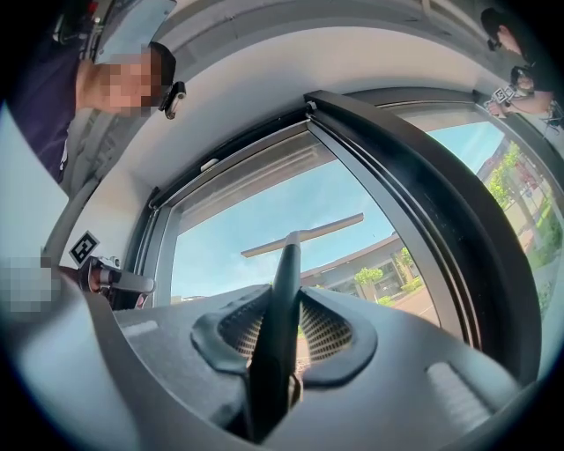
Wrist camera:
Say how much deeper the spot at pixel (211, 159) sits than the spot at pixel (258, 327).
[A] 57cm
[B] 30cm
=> [B] 30cm
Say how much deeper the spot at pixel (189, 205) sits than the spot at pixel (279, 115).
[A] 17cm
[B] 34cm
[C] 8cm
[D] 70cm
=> [A] 17cm
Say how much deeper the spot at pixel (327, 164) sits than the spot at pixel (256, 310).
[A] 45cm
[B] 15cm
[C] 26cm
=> [C] 26cm
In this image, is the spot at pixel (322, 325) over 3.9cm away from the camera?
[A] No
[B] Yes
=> [B] Yes
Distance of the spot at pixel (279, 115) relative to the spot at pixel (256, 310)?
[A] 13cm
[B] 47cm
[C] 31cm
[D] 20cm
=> [B] 47cm
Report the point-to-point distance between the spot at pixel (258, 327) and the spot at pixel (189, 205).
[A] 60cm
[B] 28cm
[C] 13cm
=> [A] 60cm
